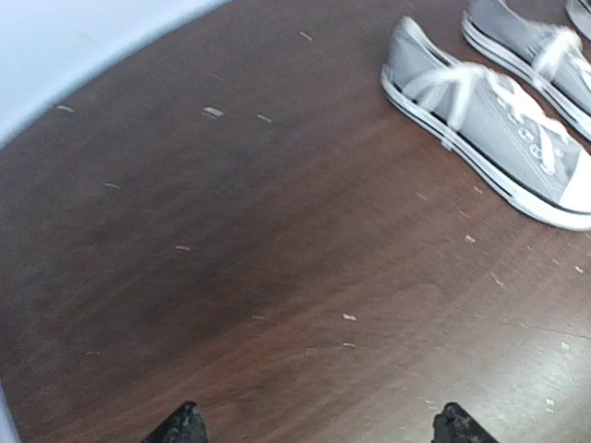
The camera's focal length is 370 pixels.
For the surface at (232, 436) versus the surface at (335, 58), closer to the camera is the surface at (232, 436).
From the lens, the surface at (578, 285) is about 26.2 cm away.
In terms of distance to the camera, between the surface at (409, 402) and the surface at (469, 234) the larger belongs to the surface at (469, 234).
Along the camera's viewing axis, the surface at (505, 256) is 28.0 cm out.
